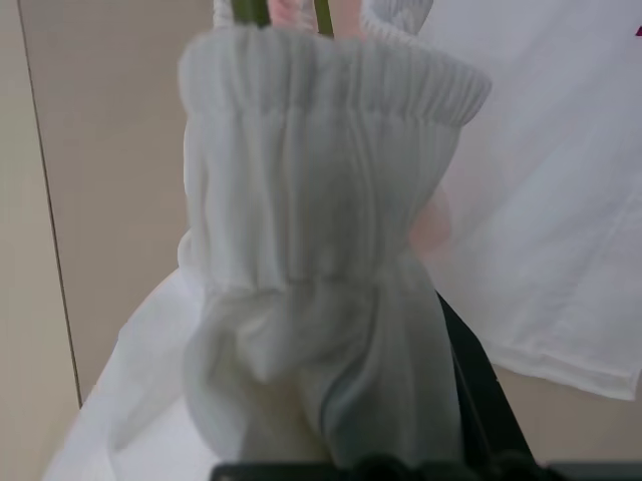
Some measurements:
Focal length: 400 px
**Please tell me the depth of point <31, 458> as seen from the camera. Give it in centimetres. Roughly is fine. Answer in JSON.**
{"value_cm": 23}

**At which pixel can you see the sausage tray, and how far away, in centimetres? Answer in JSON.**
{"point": null, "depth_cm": null}

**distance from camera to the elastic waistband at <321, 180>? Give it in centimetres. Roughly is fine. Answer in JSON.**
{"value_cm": 12}

